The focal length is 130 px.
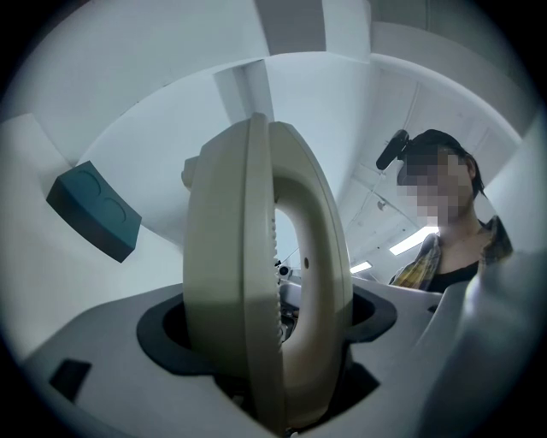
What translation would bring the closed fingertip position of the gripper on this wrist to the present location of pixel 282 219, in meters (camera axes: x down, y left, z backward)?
(-0.038, -0.058, -0.758)

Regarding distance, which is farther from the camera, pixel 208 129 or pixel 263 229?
pixel 208 129

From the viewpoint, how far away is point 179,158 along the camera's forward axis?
1.614 feet

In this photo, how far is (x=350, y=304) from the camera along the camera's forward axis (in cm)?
6.1

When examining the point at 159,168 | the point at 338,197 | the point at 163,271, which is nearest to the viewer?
the point at 163,271

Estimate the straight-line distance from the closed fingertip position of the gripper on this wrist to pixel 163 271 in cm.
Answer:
46.9

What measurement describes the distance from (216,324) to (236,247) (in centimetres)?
4.1

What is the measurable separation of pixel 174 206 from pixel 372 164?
2.274m

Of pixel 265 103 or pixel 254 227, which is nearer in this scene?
pixel 254 227

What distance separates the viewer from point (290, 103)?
0.500 metres

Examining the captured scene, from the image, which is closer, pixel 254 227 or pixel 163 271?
pixel 254 227

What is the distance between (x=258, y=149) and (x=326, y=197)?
0.168 ft

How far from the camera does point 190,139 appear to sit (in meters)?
0.467

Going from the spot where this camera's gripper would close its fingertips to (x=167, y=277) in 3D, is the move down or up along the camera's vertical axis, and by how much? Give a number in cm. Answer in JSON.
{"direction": "down", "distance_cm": 15.4}

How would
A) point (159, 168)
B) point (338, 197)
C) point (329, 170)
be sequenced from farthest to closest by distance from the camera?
1. point (338, 197)
2. point (329, 170)
3. point (159, 168)

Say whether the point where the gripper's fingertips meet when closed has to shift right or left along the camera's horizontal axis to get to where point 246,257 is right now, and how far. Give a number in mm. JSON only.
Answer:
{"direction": "left", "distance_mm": 20}

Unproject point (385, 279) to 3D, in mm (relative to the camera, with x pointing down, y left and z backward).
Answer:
(1732, -3126, -2727)

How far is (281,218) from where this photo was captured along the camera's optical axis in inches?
33.57

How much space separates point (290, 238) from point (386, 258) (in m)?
2.888

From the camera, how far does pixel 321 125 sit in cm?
74.9

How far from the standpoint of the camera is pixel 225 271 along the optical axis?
57 mm

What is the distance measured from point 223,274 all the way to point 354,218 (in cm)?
305.2

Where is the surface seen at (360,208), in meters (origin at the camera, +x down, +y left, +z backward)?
(-0.171, -1.685, -2.214)

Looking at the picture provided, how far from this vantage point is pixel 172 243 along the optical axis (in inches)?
20.45

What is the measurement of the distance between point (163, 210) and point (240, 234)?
2.534ft

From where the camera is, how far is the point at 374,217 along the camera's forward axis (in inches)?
80.97

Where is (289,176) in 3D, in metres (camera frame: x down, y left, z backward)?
(-0.025, -0.010, -0.078)
